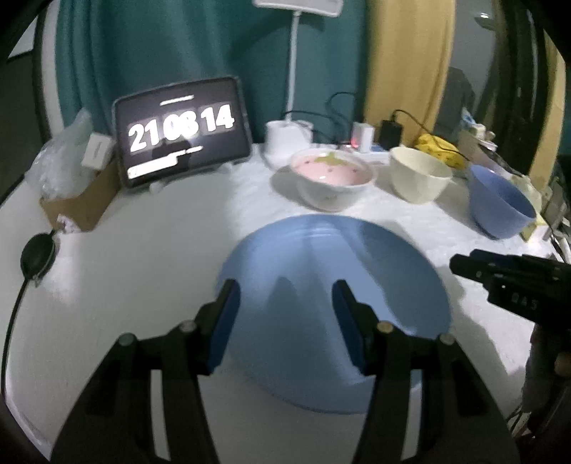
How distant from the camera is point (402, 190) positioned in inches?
12.51

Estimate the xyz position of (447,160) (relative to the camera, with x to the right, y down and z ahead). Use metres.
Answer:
(0.405, -0.172, 0.410)

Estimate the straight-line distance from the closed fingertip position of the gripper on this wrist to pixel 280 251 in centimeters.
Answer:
8.5

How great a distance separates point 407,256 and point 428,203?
0.196m

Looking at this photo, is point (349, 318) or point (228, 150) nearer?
point (349, 318)

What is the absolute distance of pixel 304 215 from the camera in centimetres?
23.7

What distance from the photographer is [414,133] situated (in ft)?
1.492

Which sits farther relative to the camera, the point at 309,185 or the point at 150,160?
the point at 150,160

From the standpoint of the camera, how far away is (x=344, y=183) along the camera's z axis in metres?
0.330

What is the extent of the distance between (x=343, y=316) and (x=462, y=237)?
1.001ft

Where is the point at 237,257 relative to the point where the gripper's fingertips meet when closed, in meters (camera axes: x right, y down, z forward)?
(-0.040, -0.012, 0.057)

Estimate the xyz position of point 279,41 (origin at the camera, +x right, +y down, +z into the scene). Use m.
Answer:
(-0.008, -0.350, 0.296)

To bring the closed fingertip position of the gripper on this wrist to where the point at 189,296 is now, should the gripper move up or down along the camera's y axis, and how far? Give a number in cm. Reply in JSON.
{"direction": "down", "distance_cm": 2.9}

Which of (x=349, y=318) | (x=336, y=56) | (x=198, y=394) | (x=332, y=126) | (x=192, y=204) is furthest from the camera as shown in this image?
(x=332, y=126)

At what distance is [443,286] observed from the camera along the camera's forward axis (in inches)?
5.93

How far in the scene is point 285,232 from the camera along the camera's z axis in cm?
22.6

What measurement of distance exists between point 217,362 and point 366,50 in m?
0.558

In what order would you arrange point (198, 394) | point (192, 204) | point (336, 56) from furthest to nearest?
1. point (336, 56)
2. point (192, 204)
3. point (198, 394)

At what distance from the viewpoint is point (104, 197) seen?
0.273 meters

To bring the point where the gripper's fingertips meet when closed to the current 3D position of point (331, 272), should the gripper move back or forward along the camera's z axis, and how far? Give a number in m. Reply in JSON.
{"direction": "forward", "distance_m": 0.077}

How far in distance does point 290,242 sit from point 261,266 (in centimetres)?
4.3

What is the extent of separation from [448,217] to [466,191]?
17.7 cm

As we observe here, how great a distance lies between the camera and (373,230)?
8.88 inches

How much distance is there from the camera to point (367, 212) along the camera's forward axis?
300 mm

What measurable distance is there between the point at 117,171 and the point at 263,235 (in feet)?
1.037

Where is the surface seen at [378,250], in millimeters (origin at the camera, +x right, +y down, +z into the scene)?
(101, 21, 219)

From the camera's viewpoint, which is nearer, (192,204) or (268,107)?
(192,204)
